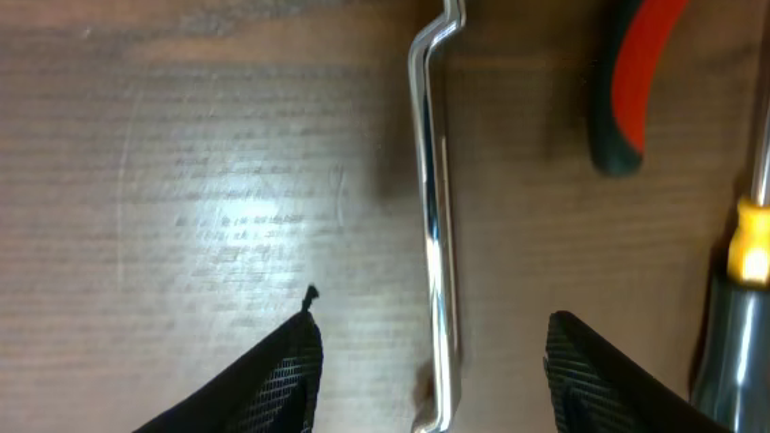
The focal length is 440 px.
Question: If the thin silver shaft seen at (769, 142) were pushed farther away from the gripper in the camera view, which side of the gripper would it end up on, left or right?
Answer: Right

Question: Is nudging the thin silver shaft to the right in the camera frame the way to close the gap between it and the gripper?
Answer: No

